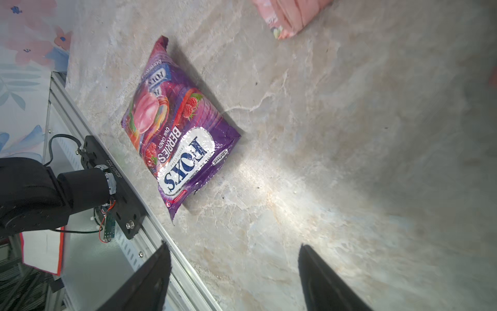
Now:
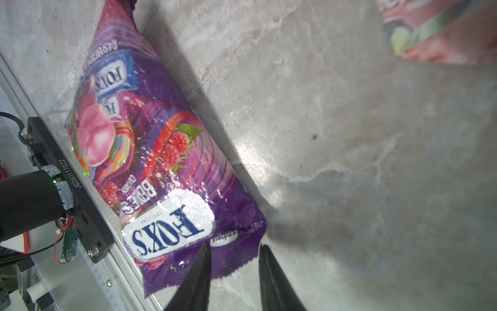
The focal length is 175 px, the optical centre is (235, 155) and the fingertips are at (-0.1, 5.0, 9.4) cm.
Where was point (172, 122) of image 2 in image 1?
[188, 93]
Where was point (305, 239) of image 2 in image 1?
[263, 141]
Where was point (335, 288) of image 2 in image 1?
[283, 164]
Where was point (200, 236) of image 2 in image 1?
[206, 157]
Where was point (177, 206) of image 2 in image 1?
[192, 138]
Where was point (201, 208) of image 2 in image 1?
[206, 135]
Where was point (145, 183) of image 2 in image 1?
[174, 129]
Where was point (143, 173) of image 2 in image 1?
[173, 124]
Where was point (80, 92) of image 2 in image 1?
[138, 91]
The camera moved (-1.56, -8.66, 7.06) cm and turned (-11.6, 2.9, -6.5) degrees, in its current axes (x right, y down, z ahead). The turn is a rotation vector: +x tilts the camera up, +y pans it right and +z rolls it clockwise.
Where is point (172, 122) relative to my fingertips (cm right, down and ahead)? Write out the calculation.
Match in image 1: (188, 93)
Lens distortion: small
Without the rotation = (188, 93) rotated by (11.6, -2.9, 6.5) degrees = (183, 42)
Disparity in y = 42 - 122 = -80 px
Pixels from centre = 42 - 155 = -113 px
Depth = (focal length · move down - pixels from centre · move ahead) / disparity = (175 · (-8.66) - (-113) · 7.06) / (-80) = (-1515.5 - (-797.78)) / (-80) = -717.72 / (-80) = 9.0 cm
Right of the camera = (x - centre x) · depth / focal length = (172 - 235) · 9.0 / 175 = -3.2 cm
Down from the camera = (y - centre y) · depth / focal length = (122 - 155) · 9.0 / 175 = -1.7 cm
From the fingertips = (right, down, depth) - fingertips = (-3.2, -1.7, 9.0) - (-0.1, 5.0, 9.4) = (-3.1, -6.7, -0.4) cm
Between the fingers? no
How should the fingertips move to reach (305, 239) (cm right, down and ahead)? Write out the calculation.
Match in image 1: (263, 141)
Lens distortion: small
Without the rotation = (263, 141) rotated by (11.6, -2.9, 6.5) degrees = (258, 107)
Disparity in y = 107 - 239 = -132 px
Pixels from centre = 107 - 155 = -48 px
Depth = (focal length · move down - pixels from centre · move ahead) / disparity = (175 · (-8.66) - (-48) · 7.06) / (-132) = (-1515.5 - (-338.88)) / (-132) = -1176.62 / (-132) = 8.9 cm
Right of the camera ≈ 3.6 cm
Down from the camera ≈ 4.0 cm
From the fingertips = (right, down, depth) - fingertips = (3.6, 4.0, 8.9) - (-0.1, 5.0, 9.4) = (3.7, -1.0, -0.5) cm
Between the fingers? maybe
